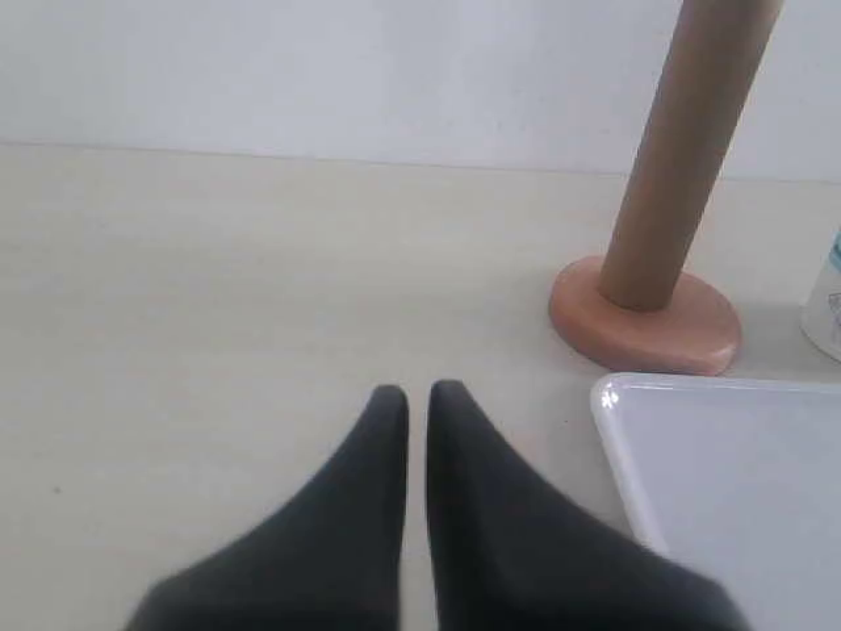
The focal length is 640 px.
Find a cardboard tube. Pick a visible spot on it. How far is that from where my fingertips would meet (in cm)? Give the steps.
Where the fingertips would meet: at (427, 458), depth ~ 12.0 cm
Cardboard tube: at (719, 38), depth ~ 35.3 cm
Ahead = object depth - fingertip depth = 35.3 - 12.0 = 23.3 cm
Right of the fingertips ~ 16.1 cm
Down from the fingertips ~ -16.6 cm
Distance = sqrt(ahead**2 + right**2 + down**2) = sqrt(23.3**2 + 16.1**2 + (-16.6)**2) = 32.8 cm
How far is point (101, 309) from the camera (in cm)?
43.8
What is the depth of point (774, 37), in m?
0.623
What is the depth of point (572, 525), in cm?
7.1
